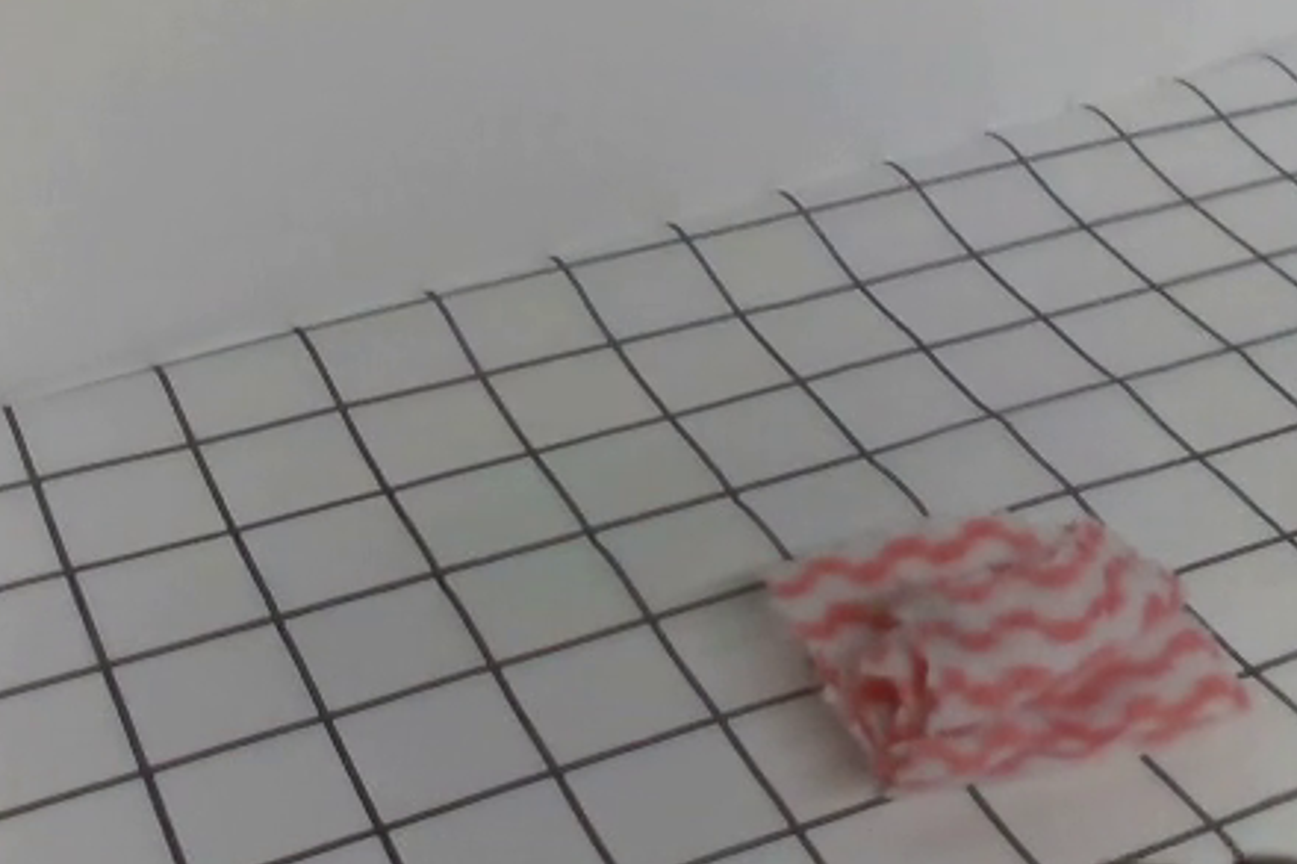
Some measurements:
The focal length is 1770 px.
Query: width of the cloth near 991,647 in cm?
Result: 10.5 cm
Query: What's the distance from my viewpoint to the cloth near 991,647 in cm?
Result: 48.8 cm
